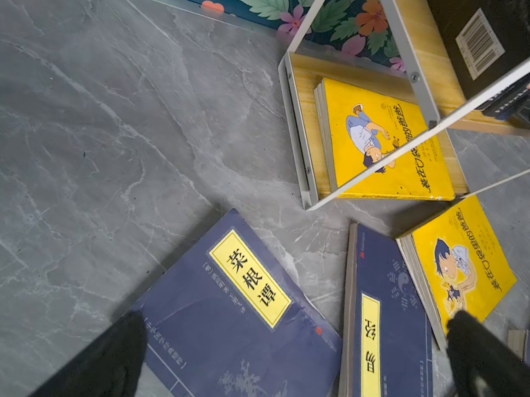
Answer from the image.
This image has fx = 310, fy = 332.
Q1. So, the yellow label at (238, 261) or the yellow book at (367, 122), which would you say is closer to the gripper's fingertips?
A1. yellow label

Q2. Hey, is the navy book at (244, 348) at most 30 centimetres away from the gripper's fingertips if you measure in a straight line? Reply YES or NO.
A2. YES

